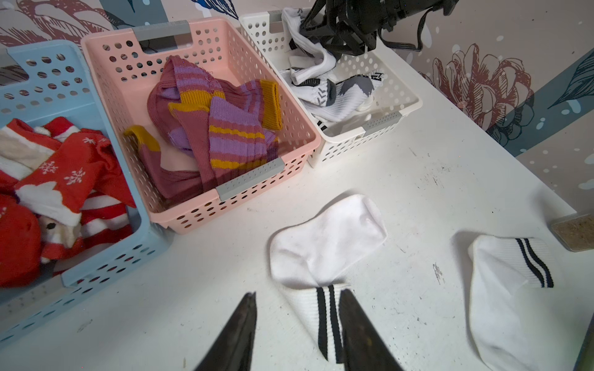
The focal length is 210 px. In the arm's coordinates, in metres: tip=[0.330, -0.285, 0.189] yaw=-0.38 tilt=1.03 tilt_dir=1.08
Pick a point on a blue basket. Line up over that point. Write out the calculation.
Blue basket: at (58, 91)
Spot straight below the gripper: (268, 311)
Gap right in the image ≈ -0.316 m
Gap up in the image ≈ 0.251 m
Image right, in the arm's axes = (cos(yaw), sin(yaw)) = (cos(-0.38), sin(-0.38)) = (0.929, -0.371)
Image up, in the arm's axes = (-sin(yaw), cos(yaw)) = (0.371, 0.929)
Move = gap right · image right + gap up · image up = -0.316 · (0.929, -0.371) + 0.251 · (0.371, 0.929) = (-0.200, 0.350) m
Goal = tip + move = (0.330, -0.285) + (-0.200, 0.350) = (0.130, 0.065) m
Length of the move = √((-0.200)² + 0.350²) = 0.403 m
Lined up already (within 0.02 m)? 0.403 ≥ 0.02, so no
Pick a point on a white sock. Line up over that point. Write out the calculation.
White sock: at (512, 262)
Spot straight below the gripper: (268, 311)
Gap right in the image ≈ 0.374 m
Gap up in the image ≈ 0.061 m
Image right, in the arm's axes = (cos(yaw), sin(yaw)) = (cos(-0.38), sin(-0.38)) = (0.929, -0.371)
Image up, in the arm's axes = (-sin(yaw), cos(yaw)) = (0.371, 0.929)
Move = gap right · image right + gap up · image up = 0.374 · (0.929, -0.371) + 0.061 · (0.371, 0.929) = (0.370, -0.082) m
Goal = tip + move = (0.330, -0.285) + (0.370, -0.082) = (0.700, -0.367) m
Length of the move = √(0.370² + (-0.082)²) = 0.379 m
Lined up already (within 0.02 m)? 0.379 ≥ 0.02, so no
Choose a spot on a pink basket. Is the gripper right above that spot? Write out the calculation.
Pink basket: at (126, 70)
Spot straight below the gripper: (268, 311)
Gap right in the image ≈ -0.247 m
Gap up in the image ≈ 0.309 m
Image right, in the arm's axes = (cos(yaw), sin(yaw)) = (cos(-0.38), sin(-0.38)) = (0.929, -0.371)
Image up, in the arm's axes = (-sin(yaw), cos(yaw)) = (0.371, 0.929)
Move = gap right · image right + gap up · image up = -0.247 · (0.929, -0.371) + 0.309 · (0.371, 0.929) = (-0.115, 0.379) m
Goal = tip + move = (0.330, -0.285) + (-0.115, 0.379) = (0.215, 0.094) m
Length of the move = √((-0.115)² + 0.379²) = 0.396 m
Lined up (within 0.02 m)? 0.396 ≥ 0.02, so no
